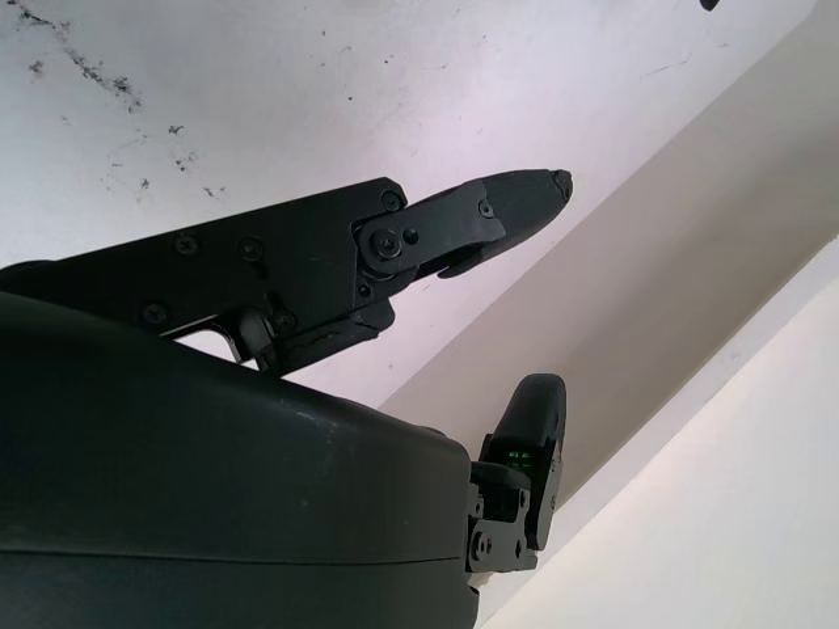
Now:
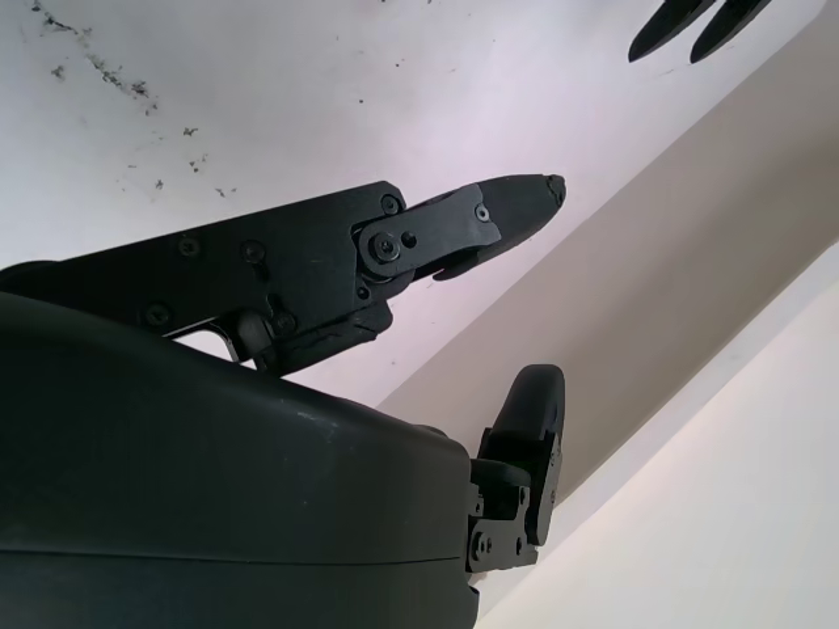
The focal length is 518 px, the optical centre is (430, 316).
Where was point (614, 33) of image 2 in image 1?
[607, 29]
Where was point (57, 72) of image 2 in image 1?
[35, 68]
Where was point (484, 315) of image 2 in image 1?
[482, 316]
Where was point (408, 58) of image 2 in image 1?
[397, 54]
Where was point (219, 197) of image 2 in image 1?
[207, 196]
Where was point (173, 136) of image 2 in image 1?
[158, 134]
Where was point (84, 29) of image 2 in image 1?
[62, 23]
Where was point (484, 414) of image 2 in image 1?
[486, 420]
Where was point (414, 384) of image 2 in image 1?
[413, 387]
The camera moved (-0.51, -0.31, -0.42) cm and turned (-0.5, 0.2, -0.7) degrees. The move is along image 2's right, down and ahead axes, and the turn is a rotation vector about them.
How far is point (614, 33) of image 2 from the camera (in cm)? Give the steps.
Match in image 1: (607, 29)
Lens distortion: small
Corrected for the turn = (607, 29) rotated by (0.5, -0.2, 0.7) degrees = (609, 26)
Shift in y = 26 - 33 = -7 px, too small to triangulate
Depth ≈ 41.4 cm
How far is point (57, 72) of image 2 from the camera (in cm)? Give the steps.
Match in image 1: (35, 68)
Lens distortion: small
Corrected for the turn = (35, 68) rotated by (0.5, -0.2, 0.7) degrees = (34, 57)
Shift in x = 34 - 57 = -23 px
Pixels from centre = 34 - 430 = -396 px
Depth = (focal length × move right - pixels from centre × move ahead) / shift = (518 × (-0.51) - (-396) × (-0.42)) / (-23) = (-264.18 - 166.32) / (-23) = -430.5 / (-23) = 18.7 cm
